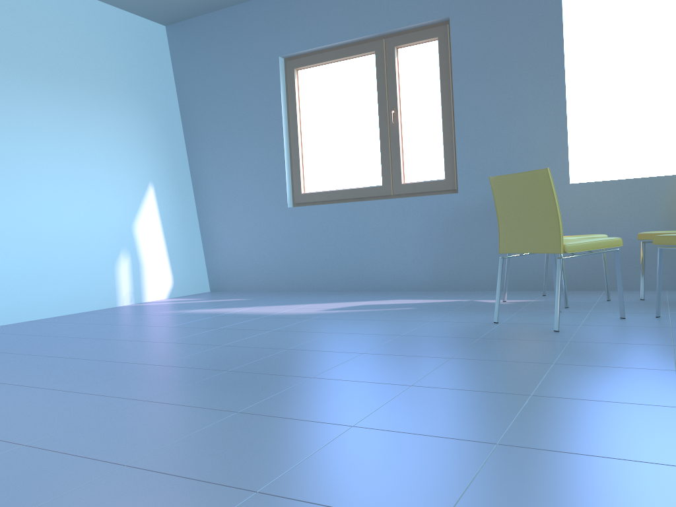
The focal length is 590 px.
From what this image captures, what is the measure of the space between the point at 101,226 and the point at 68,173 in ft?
1.48

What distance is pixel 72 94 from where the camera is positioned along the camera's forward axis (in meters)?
4.45

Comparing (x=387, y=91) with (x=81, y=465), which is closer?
(x=81, y=465)

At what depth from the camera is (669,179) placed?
360cm

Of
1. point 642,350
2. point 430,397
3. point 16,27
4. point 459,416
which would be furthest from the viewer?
point 16,27

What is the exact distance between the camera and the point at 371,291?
15.1 ft

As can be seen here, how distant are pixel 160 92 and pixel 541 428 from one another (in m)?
4.82

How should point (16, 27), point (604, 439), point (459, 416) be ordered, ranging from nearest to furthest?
point (604, 439), point (459, 416), point (16, 27)

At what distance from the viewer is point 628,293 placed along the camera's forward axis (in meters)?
3.61

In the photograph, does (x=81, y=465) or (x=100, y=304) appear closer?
(x=81, y=465)

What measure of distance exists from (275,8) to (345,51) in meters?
0.76

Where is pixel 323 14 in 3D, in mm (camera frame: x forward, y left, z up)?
(4676, 113, 1906)

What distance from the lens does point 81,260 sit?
430 centimetres

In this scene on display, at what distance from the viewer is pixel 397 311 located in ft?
11.1

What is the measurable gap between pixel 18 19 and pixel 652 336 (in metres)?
4.44

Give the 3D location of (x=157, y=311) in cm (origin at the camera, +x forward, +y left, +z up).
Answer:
(406, 125, -40)

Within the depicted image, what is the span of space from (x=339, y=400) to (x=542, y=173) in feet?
4.67

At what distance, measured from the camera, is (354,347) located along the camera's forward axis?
2409mm

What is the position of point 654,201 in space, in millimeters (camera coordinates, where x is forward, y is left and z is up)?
(3645, -1971, 323)

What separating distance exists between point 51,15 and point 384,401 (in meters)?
4.21

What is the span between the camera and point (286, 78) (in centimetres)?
497

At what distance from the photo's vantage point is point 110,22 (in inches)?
193

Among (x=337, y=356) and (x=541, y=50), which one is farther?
(x=541, y=50)
